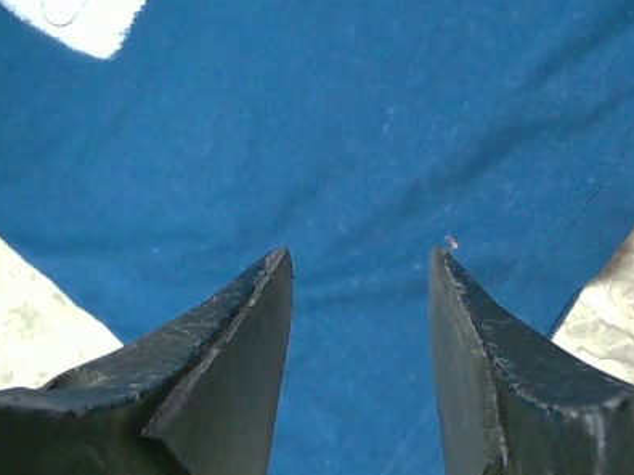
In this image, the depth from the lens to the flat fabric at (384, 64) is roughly 28.1 centimeters.
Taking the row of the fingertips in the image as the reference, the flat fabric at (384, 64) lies above it.
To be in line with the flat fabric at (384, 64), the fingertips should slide 0.6 centimeters right.
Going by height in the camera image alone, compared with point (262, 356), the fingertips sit higher.
